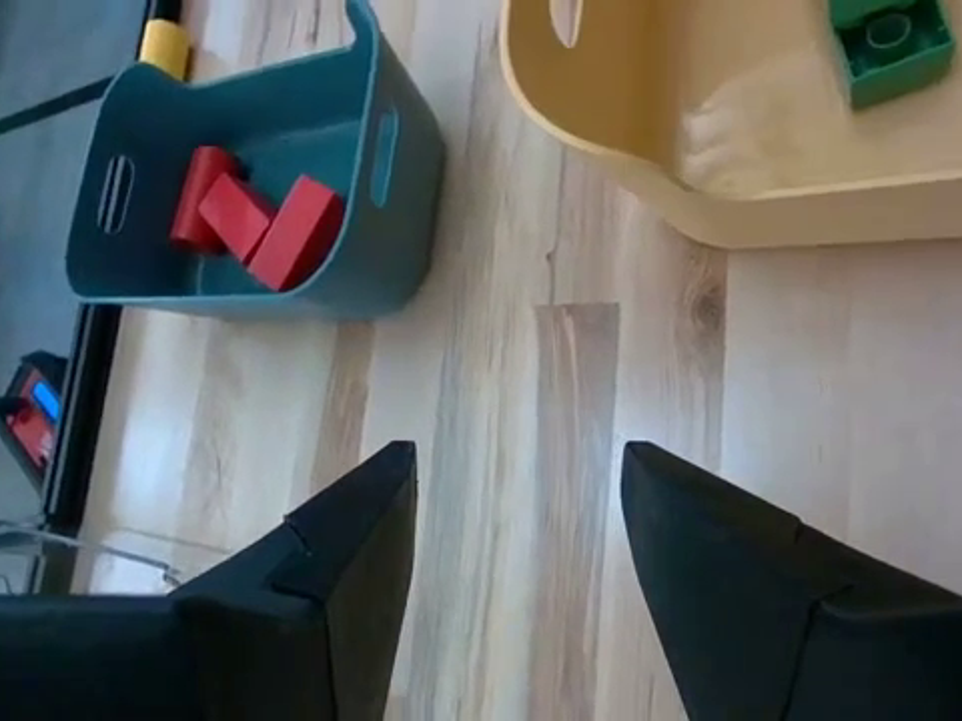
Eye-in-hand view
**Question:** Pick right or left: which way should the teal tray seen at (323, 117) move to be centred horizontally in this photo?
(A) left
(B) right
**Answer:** (B) right

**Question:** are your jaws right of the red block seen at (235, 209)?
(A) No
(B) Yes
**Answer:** (B) Yes

